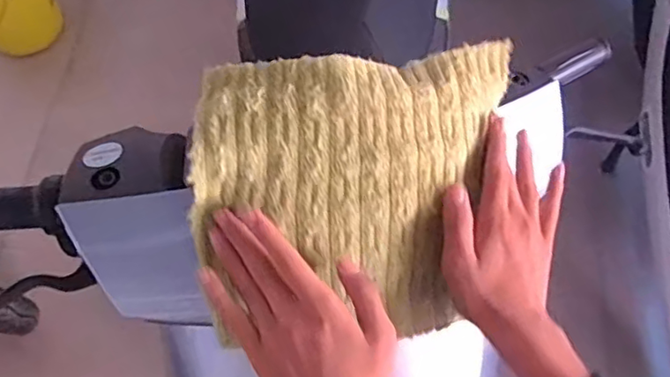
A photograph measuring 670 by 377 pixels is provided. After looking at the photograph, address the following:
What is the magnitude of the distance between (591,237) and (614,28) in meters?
0.56

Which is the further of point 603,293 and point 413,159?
point 603,293

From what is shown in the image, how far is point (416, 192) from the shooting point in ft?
1.44

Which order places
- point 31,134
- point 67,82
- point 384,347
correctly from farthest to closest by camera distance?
point 67,82, point 31,134, point 384,347

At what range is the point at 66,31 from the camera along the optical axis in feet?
6.34

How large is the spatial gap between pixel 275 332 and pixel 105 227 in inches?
6.09

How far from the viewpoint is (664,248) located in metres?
1.18

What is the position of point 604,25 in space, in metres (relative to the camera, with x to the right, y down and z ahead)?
(0.727, -0.439, 1.589)

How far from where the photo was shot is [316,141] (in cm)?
41.3

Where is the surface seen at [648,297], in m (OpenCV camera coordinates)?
(0.755, 0.262, 1.418)

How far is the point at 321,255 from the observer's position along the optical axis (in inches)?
16.70

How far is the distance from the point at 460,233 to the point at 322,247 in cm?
10.3

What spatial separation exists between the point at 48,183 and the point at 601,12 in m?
1.54

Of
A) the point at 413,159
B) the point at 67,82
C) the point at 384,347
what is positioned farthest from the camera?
the point at 67,82

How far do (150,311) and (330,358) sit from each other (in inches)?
6.18

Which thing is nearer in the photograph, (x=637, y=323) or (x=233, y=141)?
(x=233, y=141)

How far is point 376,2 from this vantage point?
921 millimetres

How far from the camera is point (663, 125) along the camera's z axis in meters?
1.21

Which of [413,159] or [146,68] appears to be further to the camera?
[146,68]

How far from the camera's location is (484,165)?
0.46 metres

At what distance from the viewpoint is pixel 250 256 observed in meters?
0.41

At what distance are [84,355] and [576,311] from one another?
1.24m

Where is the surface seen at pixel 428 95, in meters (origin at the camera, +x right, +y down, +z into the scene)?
(0.069, -0.069, 0.436)
